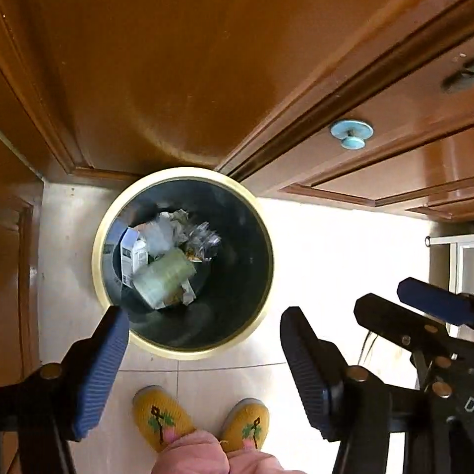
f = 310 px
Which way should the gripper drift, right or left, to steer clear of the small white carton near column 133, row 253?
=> right
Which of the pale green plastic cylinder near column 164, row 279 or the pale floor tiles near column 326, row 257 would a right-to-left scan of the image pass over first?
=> the pale floor tiles
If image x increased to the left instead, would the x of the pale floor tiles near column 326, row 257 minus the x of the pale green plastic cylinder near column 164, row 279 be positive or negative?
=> negative
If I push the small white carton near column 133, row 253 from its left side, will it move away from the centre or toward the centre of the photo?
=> toward the centre
